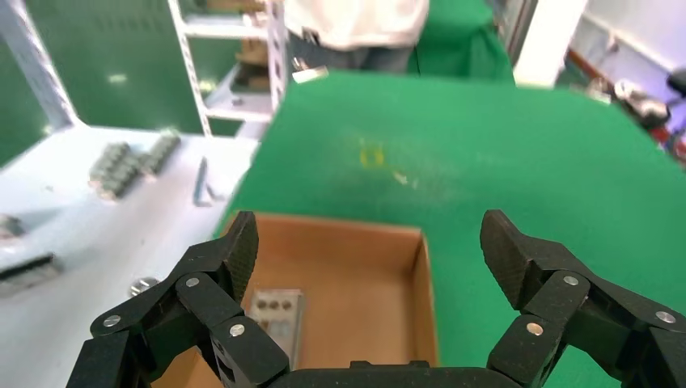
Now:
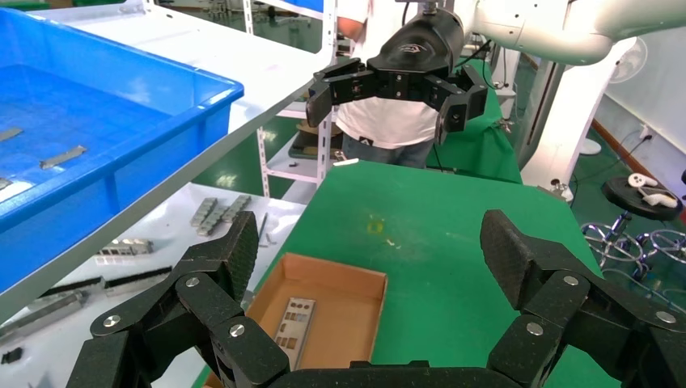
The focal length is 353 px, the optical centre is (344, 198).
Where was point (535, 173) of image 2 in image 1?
hidden
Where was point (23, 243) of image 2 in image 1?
out of view
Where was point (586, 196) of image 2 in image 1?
hidden
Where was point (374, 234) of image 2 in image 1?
[374, 168]
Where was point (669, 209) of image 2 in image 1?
[659, 120]
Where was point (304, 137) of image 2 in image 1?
[247, 69]
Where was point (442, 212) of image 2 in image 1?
[461, 129]
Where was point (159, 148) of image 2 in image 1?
out of view
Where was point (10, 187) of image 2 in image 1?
out of view
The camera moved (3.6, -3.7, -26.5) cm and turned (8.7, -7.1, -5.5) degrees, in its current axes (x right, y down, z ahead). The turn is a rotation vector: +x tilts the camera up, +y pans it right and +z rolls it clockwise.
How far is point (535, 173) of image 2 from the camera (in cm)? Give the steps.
In image 1: hidden, so can't triangulate
Estimated depth ≈ 189.8 cm
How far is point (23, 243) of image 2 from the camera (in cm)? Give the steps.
In image 1: out of view, so can't triangulate
Estimated depth ≈ 22.8 cm
